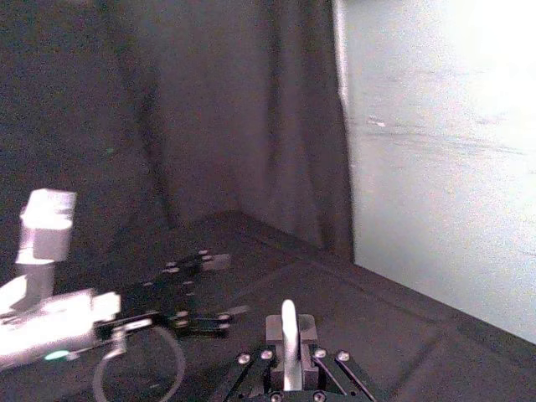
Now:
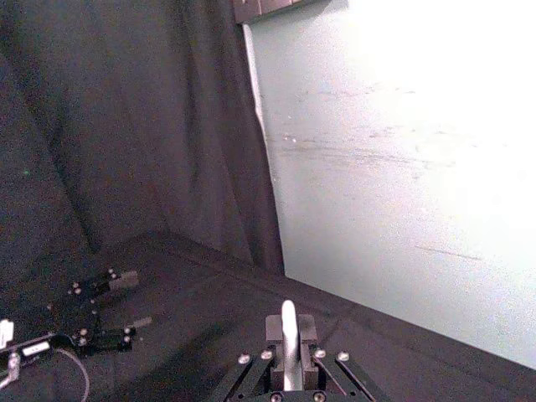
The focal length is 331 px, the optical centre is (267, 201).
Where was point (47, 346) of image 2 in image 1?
[148, 323]
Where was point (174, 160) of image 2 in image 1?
[252, 141]
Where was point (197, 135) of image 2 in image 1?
[276, 116]
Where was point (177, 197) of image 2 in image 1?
[252, 179]
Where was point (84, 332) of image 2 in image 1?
[184, 313]
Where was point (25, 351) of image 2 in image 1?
[129, 325]
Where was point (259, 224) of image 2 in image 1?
[333, 211]
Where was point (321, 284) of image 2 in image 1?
[395, 280]
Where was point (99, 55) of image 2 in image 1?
[186, 32]
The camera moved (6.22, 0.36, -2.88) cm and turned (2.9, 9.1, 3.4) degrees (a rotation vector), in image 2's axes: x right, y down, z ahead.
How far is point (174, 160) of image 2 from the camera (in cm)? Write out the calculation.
In image 1: (252, 141)
Lens distortion: small
Corrected for the turn = (252, 141) rotated by (-2.9, -9.1, -3.4) degrees = (196, 160)
Parallax in x = 196 − 174 = 22 px
Pixels from centre = 196 − 267 = -71 px
Depth = (focal length × move right − pixels from centre × move ahead) ÷ parallax = (331 × 6.22 − (-71) × (-2.88)) ÷ 22 = (2058.82 − 204.48) ÷ 22 = 1854.34 ÷ 22 = 84.3 cm
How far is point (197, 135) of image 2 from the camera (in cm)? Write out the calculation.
In image 1: (276, 116)
Lens distortion: small
Corrected for the turn = (276, 116) rotated by (-2.9, -9.1, -3.4) degrees = (219, 134)
Parallax in x = 219 − 197 = 22 px
Pixels from centre = 219 − 267 = -48 px
Depth = (focal length × move right − pixels from centre × move ahead) ÷ parallax = (331 × 6.22 − (-48) × (-2.88)) ÷ 22 = (2058.82 − 138.24) ÷ 22 = 1920.58 ÷ 22 = 87.3 cm
